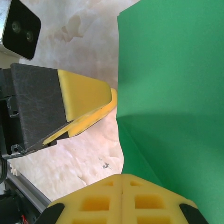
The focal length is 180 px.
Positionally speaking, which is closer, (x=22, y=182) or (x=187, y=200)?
(x=187, y=200)

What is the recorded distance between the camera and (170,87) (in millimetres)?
141

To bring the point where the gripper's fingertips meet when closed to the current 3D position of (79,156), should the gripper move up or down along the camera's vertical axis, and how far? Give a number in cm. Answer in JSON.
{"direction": "down", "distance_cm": 2.3}

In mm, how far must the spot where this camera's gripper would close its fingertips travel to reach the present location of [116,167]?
110

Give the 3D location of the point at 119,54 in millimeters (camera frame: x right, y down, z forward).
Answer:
(7, -55, 174)

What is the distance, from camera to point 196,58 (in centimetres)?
12.6

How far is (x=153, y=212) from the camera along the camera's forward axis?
58 mm

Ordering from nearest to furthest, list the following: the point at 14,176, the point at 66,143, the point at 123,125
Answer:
the point at 123,125, the point at 66,143, the point at 14,176

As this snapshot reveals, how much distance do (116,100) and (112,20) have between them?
0.251 feet

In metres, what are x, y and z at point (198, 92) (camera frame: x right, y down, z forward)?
(0.061, -0.014, 0.127)

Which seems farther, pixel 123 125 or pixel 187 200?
pixel 123 125

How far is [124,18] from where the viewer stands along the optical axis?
16.6 cm

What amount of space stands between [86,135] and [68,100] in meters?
0.13

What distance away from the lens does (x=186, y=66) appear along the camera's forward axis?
0.13m

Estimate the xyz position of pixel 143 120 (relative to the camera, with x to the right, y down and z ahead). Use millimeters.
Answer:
(28, 7, 161)

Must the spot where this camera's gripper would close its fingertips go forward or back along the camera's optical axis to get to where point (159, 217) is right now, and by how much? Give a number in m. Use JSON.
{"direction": "back", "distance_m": 0.036}

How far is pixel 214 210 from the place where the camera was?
12.7 centimetres

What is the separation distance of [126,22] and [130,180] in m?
0.14

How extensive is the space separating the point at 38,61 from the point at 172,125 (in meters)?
0.24

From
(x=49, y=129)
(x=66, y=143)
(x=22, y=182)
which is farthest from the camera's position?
(x=22, y=182)

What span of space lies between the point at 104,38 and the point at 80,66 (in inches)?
1.92

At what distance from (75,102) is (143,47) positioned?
8.1 centimetres

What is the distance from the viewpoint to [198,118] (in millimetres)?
128

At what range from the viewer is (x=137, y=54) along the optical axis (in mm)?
160

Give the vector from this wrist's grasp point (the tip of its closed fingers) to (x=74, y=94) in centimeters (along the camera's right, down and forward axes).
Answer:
(-2.8, -4.7, 1.9)

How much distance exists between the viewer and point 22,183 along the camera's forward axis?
42.9 cm

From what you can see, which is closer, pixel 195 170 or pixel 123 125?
pixel 195 170
